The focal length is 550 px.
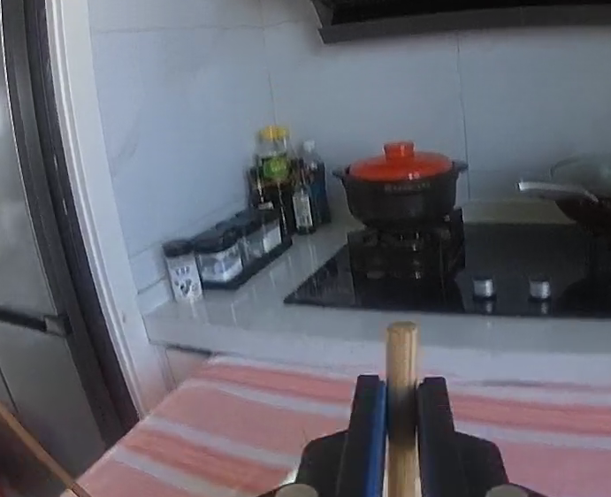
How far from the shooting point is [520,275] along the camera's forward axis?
2.837ft

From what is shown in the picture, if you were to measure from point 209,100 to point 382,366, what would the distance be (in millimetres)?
679

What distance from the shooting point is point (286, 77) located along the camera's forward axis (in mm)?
1301

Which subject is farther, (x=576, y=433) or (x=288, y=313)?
(x=288, y=313)

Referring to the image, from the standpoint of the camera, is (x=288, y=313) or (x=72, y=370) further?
(x=72, y=370)

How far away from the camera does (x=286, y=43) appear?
4.180 ft

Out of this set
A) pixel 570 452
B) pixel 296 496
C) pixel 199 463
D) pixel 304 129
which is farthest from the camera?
pixel 304 129

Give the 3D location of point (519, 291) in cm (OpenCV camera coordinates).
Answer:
(33.6, 6.9, 81.0)

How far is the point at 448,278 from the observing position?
0.907 m

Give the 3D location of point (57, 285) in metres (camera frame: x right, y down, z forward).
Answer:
(-0.474, 0.068, 0.953)

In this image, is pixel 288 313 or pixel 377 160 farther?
pixel 377 160

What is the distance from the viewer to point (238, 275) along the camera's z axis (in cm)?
104.4

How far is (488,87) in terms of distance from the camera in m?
1.100

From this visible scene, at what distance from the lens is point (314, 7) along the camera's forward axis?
1.102 meters

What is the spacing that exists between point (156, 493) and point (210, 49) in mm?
882

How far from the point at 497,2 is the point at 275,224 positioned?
2.158ft

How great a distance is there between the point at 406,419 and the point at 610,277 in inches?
32.06

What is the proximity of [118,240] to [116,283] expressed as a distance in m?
0.072

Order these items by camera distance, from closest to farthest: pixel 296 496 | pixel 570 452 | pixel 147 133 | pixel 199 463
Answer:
pixel 296 496, pixel 570 452, pixel 199 463, pixel 147 133

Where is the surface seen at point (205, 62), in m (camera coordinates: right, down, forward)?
(-0.221, -0.389, 1.093)

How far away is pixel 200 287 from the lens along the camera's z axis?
982 millimetres

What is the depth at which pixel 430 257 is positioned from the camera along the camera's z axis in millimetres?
940

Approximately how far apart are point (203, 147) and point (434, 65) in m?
0.534
